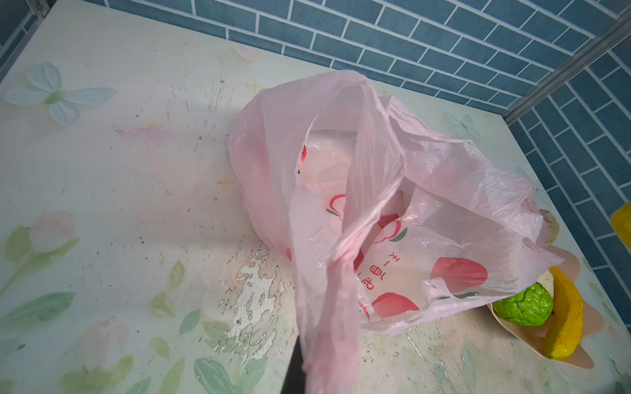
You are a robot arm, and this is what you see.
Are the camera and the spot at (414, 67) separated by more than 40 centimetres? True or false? true
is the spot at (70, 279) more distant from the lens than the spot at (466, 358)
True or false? false
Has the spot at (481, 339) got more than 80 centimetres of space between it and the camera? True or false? false
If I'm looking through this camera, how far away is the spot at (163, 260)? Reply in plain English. The spot at (163, 260) sits about 27 centimetres away.
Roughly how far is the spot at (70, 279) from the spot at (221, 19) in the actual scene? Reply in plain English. Estimated: 51 centimetres.
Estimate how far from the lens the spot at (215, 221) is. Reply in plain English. About 31 centimetres.
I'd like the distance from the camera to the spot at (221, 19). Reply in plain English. Roughly 47 centimetres from the viewpoint.
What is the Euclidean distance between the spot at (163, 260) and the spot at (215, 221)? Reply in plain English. That's roughly 7 centimetres.
